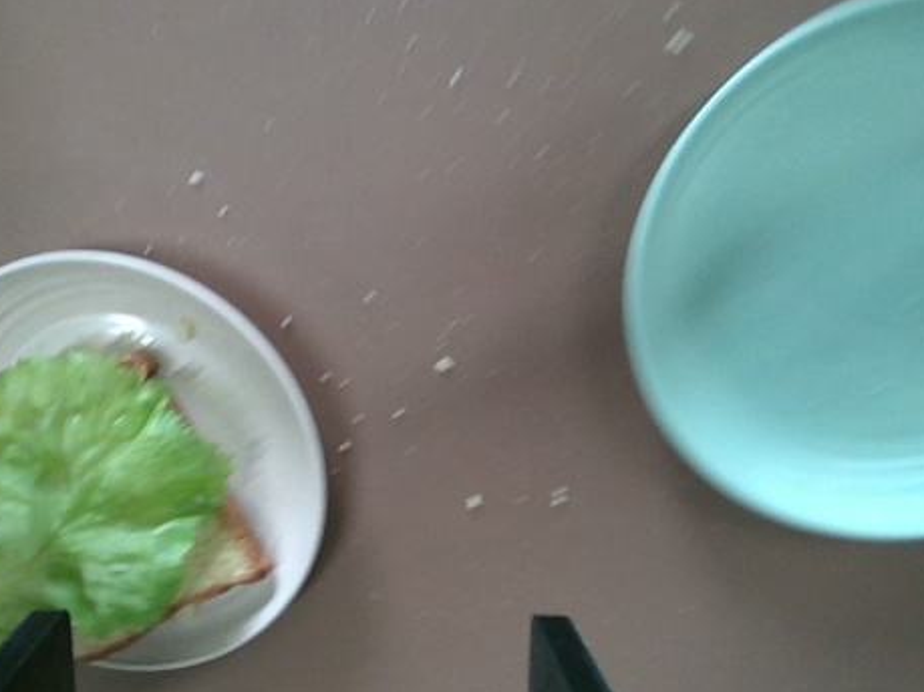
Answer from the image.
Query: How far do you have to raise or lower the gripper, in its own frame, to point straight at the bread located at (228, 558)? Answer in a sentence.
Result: In the end effector's frame, the vertical correction needed to align with the bread located at (228, 558) is 54 mm down.
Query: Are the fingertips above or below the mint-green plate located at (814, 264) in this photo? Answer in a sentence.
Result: The fingertips appear below the mint-green plate located at (814, 264) in the photo.
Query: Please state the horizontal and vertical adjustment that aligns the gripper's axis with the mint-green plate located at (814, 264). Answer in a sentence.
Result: Move 185 mm to the right and 76 mm up.
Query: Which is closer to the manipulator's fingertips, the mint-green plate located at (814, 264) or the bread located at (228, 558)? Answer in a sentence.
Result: Go with the bread.
